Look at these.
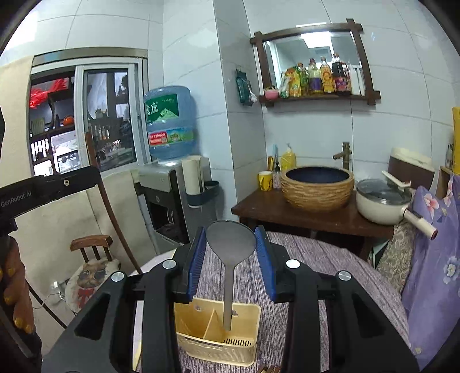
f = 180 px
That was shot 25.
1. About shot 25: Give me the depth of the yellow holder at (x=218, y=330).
21.9 centimeters.
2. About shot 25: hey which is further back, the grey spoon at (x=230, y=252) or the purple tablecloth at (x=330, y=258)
The purple tablecloth.
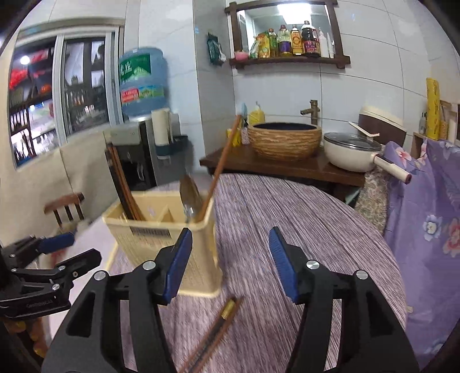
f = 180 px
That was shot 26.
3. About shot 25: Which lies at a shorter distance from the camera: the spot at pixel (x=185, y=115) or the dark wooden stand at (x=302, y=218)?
The dark wooden stand at (x=302, y=218).
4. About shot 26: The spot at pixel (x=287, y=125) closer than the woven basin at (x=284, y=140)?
No.
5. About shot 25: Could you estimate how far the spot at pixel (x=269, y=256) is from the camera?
8.7 centimeters.
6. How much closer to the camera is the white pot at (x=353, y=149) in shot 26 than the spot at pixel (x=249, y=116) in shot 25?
44.6 centimeters.
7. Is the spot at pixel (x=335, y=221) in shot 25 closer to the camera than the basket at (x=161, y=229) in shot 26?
No.
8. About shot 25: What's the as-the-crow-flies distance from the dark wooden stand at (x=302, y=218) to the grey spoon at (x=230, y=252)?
67.0 centimeters.
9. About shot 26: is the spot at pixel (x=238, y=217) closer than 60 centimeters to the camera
Yes.
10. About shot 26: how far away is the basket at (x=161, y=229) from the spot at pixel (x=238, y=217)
27.1 centimeters.
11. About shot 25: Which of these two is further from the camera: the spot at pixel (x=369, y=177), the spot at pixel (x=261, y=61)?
The spot at pixel (x=261, y=61).
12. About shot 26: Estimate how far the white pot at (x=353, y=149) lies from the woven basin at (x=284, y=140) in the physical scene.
29.2 centimeters.
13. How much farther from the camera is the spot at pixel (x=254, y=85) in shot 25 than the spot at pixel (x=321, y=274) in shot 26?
94.2 centimeters.
